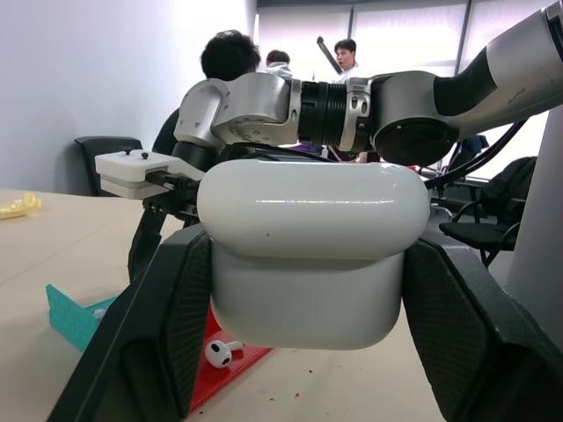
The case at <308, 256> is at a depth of 8.0 cm.
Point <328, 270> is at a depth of 8.4 cm.
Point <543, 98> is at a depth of 25.6 cm.
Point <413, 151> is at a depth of 30.4 cm.
